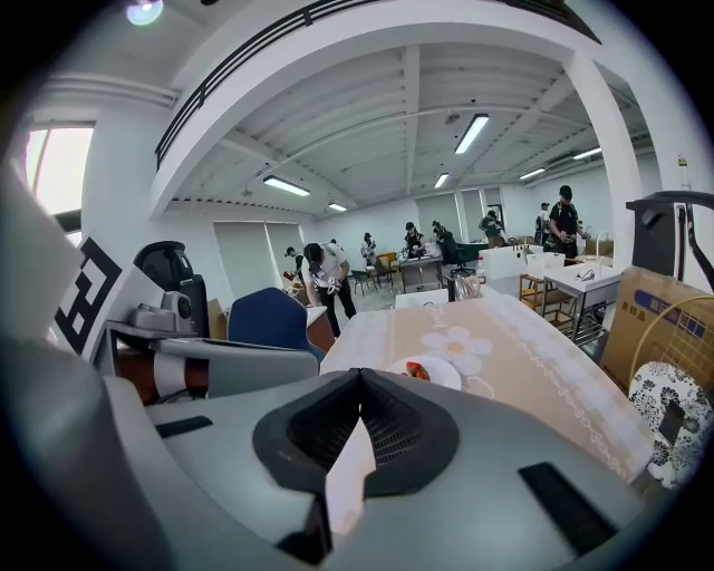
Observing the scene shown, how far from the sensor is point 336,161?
108.52 inches

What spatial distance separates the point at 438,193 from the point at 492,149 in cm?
214.5

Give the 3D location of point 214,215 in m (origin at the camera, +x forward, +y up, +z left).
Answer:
(2.696, 1.445, 3.018)

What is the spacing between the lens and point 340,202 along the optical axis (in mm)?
4810

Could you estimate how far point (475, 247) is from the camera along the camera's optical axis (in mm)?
4171

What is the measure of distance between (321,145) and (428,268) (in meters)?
2.91

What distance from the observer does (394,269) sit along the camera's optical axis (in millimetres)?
4604

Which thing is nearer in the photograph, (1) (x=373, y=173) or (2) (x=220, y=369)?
(2) (x=220, y=369)

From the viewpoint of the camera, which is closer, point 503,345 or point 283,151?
point 503,345

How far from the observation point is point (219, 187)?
89.02 inches

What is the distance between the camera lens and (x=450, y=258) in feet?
13.29

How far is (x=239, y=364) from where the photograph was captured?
7.1 centimetres

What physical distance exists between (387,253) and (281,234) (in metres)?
3.31

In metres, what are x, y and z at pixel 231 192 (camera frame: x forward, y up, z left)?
(2.597, 1.843, 2.550)

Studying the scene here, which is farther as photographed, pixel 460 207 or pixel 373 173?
pixel 460 207

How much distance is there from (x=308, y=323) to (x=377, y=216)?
460.9cm

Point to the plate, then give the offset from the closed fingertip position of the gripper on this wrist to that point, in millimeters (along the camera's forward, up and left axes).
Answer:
(441,374), offset (194, -128, -172)

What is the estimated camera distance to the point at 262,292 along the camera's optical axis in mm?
875
